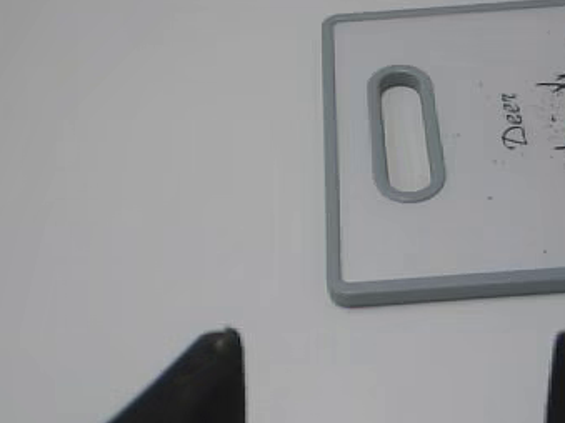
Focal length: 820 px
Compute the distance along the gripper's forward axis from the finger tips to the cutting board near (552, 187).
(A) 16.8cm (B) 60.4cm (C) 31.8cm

(C) 31.8cm

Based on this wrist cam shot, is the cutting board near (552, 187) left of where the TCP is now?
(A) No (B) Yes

(A) No

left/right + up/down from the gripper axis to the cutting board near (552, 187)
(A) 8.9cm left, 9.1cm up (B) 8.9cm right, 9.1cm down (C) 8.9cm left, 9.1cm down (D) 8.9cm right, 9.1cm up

(B) 8.9cm right, 9.1cm down

